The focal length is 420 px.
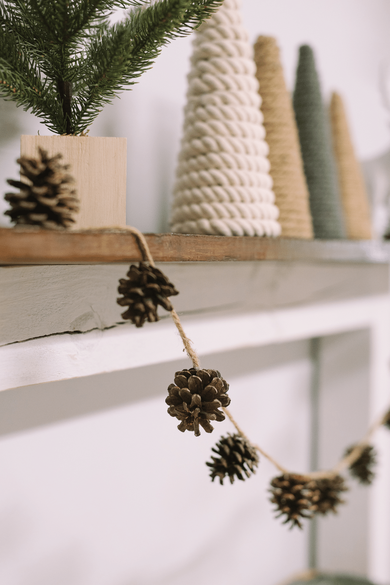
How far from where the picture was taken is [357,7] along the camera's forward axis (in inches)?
37.2

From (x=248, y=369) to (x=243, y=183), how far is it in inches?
16.1

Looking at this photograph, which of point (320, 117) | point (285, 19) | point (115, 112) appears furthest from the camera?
point (285, 19)

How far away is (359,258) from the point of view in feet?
2.15

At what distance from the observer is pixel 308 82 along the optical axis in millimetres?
645

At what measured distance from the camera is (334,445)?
91 centimetres

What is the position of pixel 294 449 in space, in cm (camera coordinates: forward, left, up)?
(89, -21, -33)

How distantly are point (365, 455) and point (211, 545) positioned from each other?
308 millimetres

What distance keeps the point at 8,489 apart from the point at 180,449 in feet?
0.87

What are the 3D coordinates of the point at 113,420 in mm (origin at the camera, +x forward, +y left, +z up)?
(586, 114, -179)

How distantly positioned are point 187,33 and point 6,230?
0.80ft

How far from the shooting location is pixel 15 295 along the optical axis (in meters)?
0.40

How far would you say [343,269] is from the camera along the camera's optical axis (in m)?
0.79

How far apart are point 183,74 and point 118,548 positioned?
70cm

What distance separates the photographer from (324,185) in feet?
2.11

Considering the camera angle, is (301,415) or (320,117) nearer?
(320,117)

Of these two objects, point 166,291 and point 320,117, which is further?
point 320,117

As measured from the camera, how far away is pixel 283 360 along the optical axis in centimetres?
85

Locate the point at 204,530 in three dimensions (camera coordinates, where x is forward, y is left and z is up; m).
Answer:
(0.72, -0.02, -0.41)

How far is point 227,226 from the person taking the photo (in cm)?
44

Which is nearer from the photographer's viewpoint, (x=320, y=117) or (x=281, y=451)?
(x=320, y=117)

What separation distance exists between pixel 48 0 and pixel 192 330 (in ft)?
1.20

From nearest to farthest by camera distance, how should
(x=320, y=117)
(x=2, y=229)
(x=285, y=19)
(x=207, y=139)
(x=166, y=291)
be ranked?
(x=2, y=229)
(x=166, y=291)
(x=207, y=139)
(x=320, y=117)
(x=285, y=19)
